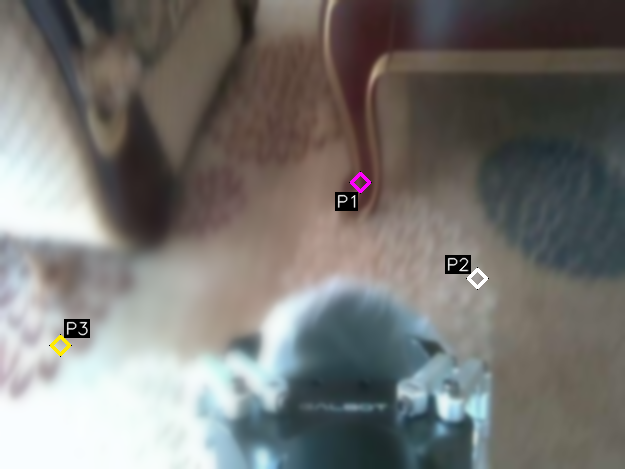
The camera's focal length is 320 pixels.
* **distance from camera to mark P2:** 69.9cm.
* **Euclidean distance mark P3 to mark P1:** 73.3cm.
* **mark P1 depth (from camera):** 75.4cm.
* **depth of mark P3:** 70.3cm.
